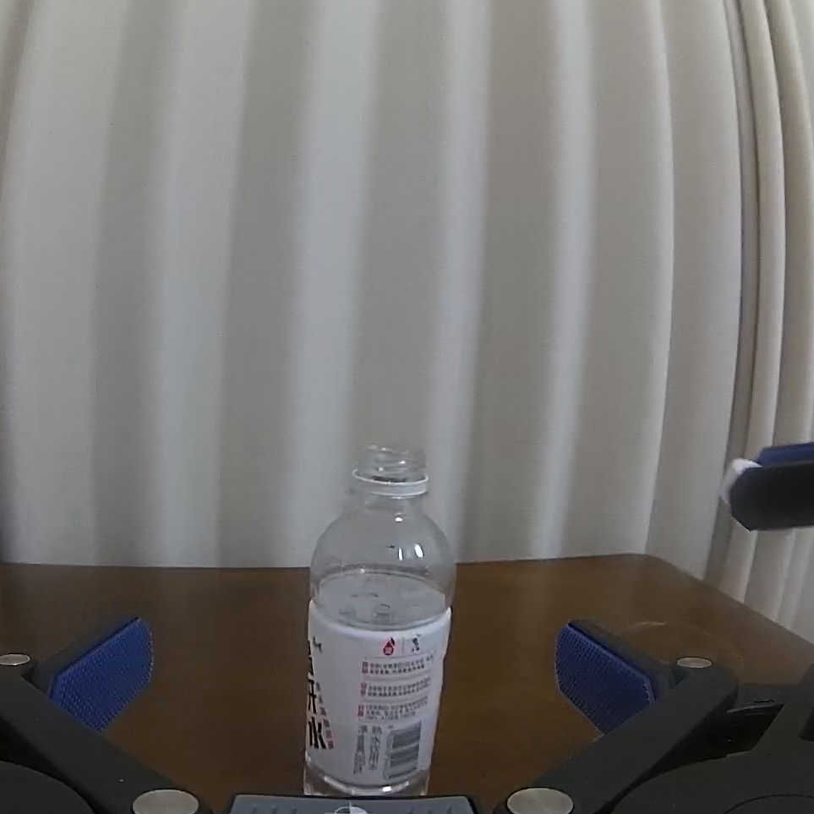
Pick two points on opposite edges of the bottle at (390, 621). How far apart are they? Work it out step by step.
Real span: about 5.5 cm
Opposite edges: (309, 619), (449, 624)
Span in the image = sqrt((449 - 309)^2 + (624 - 619)^2) = 140 px
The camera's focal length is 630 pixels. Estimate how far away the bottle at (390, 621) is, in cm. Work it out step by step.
Distance from the camera = focal length * real span / span in the image = 630 * 5.5 / 140 = 24.8 cm
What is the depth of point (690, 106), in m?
0.61
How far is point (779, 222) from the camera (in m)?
0.60
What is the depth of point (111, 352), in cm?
54.9
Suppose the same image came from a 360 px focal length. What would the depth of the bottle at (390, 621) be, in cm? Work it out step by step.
Distance from the camera = focal length * real span / span in the image = 360 * 5.5 / 140 = 14.1 cm
